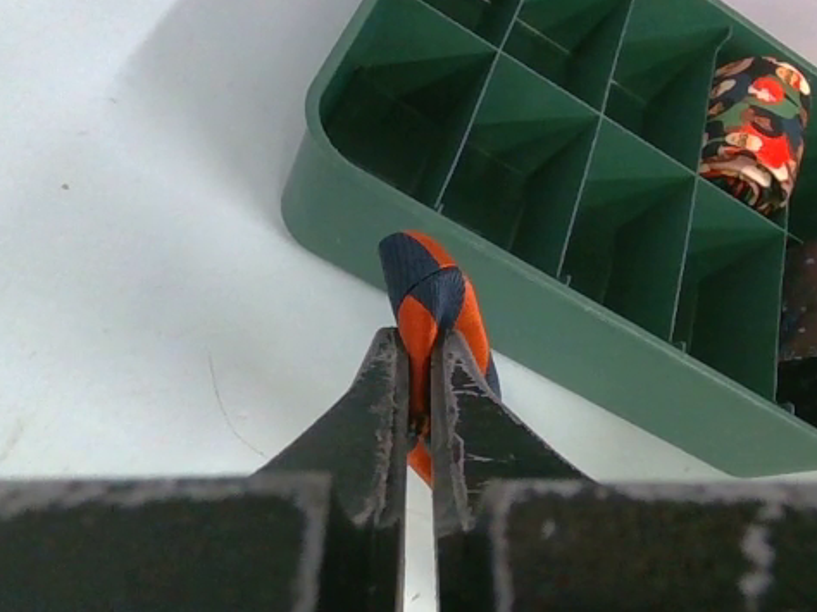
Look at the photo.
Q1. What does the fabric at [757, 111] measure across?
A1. approx. 4.9 cm

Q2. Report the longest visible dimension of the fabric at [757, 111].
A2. approx. 7.9 cm

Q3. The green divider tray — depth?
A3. approx. 36.4 cm

